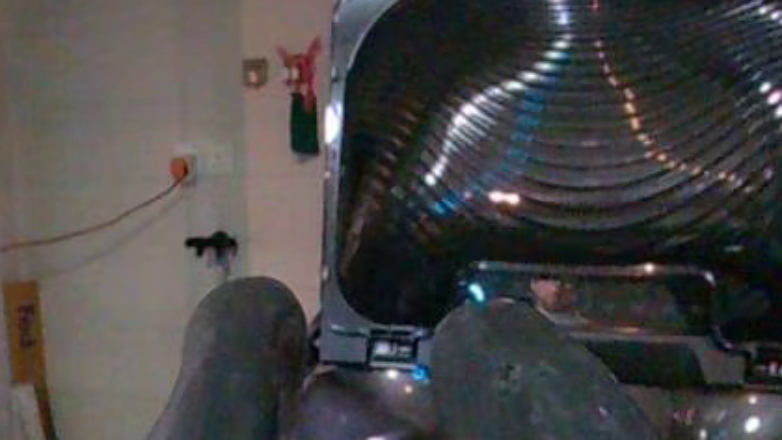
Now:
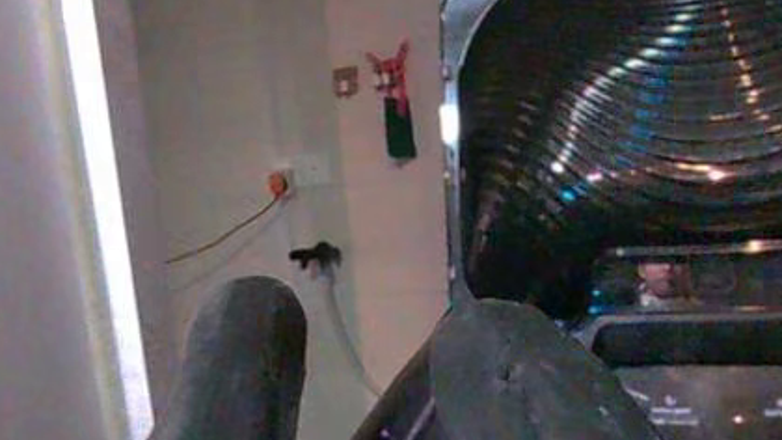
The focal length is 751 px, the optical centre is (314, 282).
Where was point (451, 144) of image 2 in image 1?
[333, 145]
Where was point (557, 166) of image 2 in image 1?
[430, 178]
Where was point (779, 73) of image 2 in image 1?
[640, 107]
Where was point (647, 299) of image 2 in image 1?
hidden
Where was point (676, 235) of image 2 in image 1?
[535, 254]
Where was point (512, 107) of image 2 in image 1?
[394, 115]
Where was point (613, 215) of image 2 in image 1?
[479, 230]
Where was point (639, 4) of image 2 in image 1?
[522, 28]
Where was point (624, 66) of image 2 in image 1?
[503, 87]
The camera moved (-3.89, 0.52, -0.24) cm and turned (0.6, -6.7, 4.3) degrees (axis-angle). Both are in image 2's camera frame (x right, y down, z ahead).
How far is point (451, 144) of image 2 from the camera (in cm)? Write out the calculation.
Same point in image 1: (333, 145)
Lens distortion: small
Corrected for the turn = (333, 145) rotated by (-0.6, 6.7, -4.3) degrees = (411, 148)
Disparity in x = 411 - 451 = -40 px
Pixels from centre = 411 - 314 = 97 px
Depth = (focal length * move right - pixels from centre * move ahead) / disparity = (751 * (-3.89) - 97 * (-0.24)) / (-40) = (-2921.39 - (-23.28)) / (-40) = -2898.11 / (-40) = 72.5 cm
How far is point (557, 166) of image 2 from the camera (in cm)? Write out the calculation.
Same point in image 1: (430, 178)
Lens distortion: small
Corrected for the turn = (430, 178) rotated by (-0.6, 6.7, -4.3) degrees = (514, 172)
Disparity in x = 514 - 557 = -43 px
Pixels from centre = 514 - 314 = 200 px
Depth = (focal length * move right - pixels from centre * move ahead) / disparity = (751 * (-3.89) - 200 * (-0.24)) / (-43) = (-2921.39 - (-48)) / (-43) = -2873.39 / (-43) = 66.8 cm
